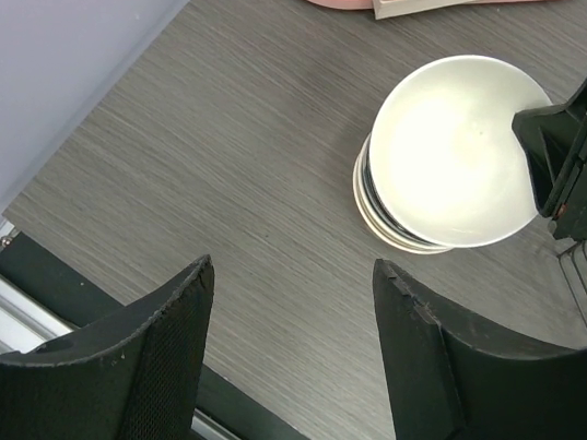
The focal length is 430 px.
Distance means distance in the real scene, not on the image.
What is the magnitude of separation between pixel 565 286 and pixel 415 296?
1.217 ft

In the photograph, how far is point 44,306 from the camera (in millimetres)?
400

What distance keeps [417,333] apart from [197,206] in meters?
0.33

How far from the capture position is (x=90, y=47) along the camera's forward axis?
1.324 feet

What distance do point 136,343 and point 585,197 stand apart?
0.649ft

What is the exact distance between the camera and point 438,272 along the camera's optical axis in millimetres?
398

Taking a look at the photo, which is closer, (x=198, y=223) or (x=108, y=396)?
(x=108, y=396)

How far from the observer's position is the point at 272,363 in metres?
0.38

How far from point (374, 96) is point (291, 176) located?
12.1 centimetres

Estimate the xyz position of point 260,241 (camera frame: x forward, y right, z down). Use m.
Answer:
(0.402, -0.030, 0.020)

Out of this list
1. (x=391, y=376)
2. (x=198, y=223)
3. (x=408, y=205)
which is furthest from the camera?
(x=198, y=223)

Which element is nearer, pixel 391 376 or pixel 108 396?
pixel 108 396

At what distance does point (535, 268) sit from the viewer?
1.315 feet

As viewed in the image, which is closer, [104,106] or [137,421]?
[137,421]

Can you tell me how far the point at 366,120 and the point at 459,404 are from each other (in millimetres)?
381

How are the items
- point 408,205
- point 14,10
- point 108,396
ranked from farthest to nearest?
1. point 14,10
2. point 408,205
3. point 108,396

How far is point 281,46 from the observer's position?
1.459ft

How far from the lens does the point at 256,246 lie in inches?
15.80

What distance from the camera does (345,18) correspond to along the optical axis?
453 mm

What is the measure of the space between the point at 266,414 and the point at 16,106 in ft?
1.13

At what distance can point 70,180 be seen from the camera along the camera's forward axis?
412 millimetres

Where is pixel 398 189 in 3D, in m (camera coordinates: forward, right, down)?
(0.269, 0.066, -0.019)

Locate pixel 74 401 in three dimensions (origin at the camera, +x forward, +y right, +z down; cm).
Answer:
(5.6, -2.8, 2.4)
